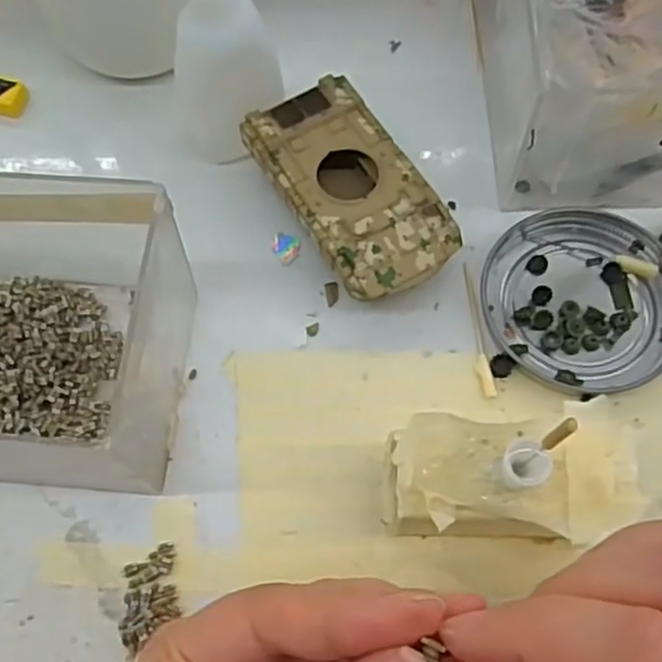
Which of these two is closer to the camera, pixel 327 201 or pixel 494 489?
pixel 494 489

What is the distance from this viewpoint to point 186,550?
0.26 m

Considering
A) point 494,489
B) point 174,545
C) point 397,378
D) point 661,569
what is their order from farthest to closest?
1. point 397,378
2. point 174,545
3. point 494,489
4. point 661,569

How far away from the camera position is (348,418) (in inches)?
10.87

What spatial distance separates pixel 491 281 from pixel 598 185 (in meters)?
0.06

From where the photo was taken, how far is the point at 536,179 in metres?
0.32

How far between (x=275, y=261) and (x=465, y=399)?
0.10m

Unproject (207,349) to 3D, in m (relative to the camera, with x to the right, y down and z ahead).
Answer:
(-0.048, 0.008, 0.288)

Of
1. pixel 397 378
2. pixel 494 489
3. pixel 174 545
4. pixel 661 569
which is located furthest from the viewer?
pixel 397 378

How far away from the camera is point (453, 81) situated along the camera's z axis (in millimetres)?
345

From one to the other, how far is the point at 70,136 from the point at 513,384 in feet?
0.74

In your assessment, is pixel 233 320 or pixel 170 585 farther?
pixel 233 320

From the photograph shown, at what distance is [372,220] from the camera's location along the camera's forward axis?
0.934ft

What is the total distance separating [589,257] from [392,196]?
87 mm

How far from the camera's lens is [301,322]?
0.959 ft

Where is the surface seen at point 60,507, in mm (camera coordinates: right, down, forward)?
(-98, 65, 263)

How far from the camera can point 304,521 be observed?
0.847ft

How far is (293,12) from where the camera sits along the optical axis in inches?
14.25

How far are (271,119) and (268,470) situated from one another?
0.14 meters

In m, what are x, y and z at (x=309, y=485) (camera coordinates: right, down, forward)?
(-0.008, 0.057, 0.265)

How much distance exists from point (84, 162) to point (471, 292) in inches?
7.09

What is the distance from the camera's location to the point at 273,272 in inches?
12.02

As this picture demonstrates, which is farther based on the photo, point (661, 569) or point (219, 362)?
point (219, 362)
